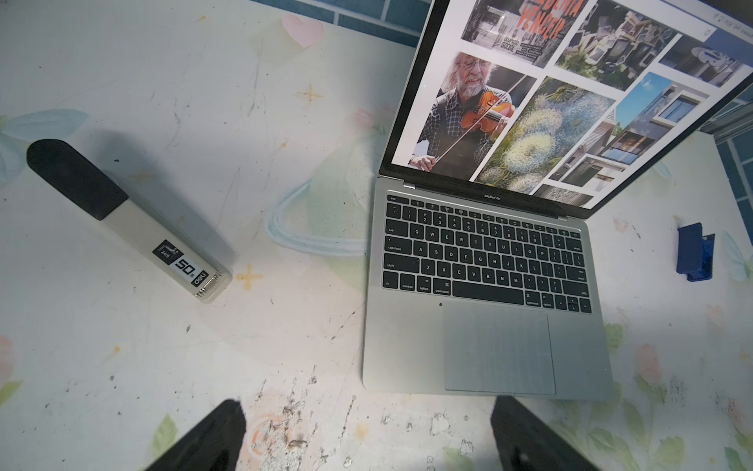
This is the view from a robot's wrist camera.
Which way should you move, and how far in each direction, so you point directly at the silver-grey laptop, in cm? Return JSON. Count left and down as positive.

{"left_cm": -17, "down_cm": -10}

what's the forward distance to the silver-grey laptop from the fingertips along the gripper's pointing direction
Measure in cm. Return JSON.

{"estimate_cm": 21}

